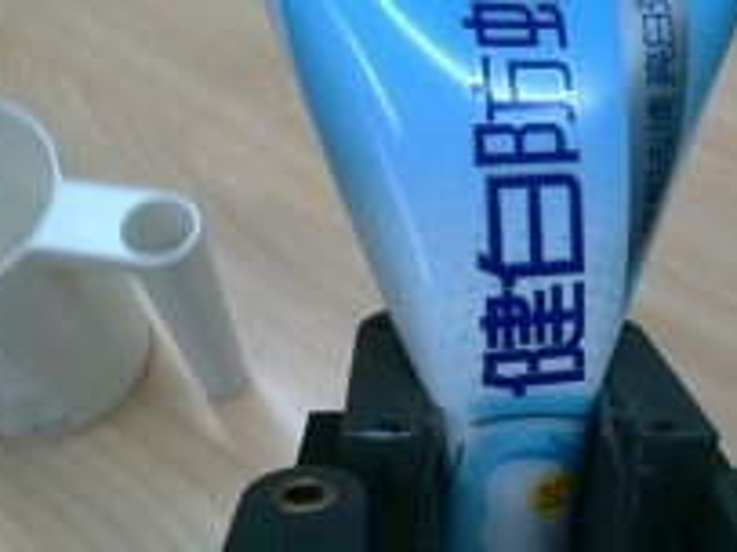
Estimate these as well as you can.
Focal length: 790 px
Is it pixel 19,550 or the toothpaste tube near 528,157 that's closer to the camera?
The toothpaste tube near 528,157, by the look of it.
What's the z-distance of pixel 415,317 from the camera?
It's about 3.1 inches away.
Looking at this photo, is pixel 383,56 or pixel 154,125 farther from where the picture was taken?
Pixel 154,125, it's more distant.
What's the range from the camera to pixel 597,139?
Approximately 2.9 inches.
